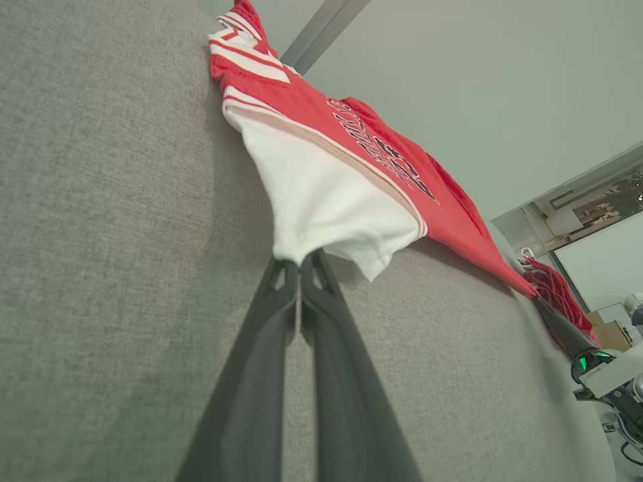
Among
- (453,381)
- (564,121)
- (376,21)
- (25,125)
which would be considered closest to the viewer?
(25,125)

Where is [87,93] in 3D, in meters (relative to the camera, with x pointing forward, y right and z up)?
(0.131, -0.103, 0.066)

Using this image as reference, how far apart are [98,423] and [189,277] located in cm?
5.6

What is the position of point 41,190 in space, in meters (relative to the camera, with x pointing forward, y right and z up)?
(0.101, -0.096, 0.017)

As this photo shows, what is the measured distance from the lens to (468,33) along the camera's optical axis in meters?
0.66

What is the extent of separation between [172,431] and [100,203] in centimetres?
8.4

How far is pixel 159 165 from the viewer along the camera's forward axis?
140 millimetres

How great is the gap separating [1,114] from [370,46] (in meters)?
0.68

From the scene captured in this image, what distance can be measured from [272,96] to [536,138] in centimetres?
101.8

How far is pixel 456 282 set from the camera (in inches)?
12.65

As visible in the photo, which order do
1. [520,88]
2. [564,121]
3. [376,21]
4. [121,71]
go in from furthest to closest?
[564,121]
[520,88]
[376,21]
[121,71]

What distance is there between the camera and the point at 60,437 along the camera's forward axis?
0.08 meters

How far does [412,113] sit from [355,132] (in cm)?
62.0

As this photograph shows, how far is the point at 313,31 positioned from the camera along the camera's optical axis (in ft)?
1.95

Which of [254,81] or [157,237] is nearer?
[157,237]

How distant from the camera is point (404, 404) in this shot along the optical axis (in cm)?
18.7

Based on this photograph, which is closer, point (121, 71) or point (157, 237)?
point (157, 237)

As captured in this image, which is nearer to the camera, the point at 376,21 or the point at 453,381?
the point at 453,381

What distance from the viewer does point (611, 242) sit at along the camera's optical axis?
10.902 ft

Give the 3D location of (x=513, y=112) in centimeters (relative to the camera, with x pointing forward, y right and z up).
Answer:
(87.2, 49.5, 33.2)

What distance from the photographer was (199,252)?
0.14 metres

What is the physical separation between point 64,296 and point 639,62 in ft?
3.87

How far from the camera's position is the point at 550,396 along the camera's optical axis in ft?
1.24
